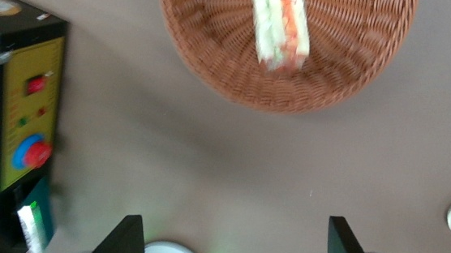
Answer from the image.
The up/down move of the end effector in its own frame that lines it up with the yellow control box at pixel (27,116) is 0.9 cm up.
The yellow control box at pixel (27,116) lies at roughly 44.9 cm from the camera.
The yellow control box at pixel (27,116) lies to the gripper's left.
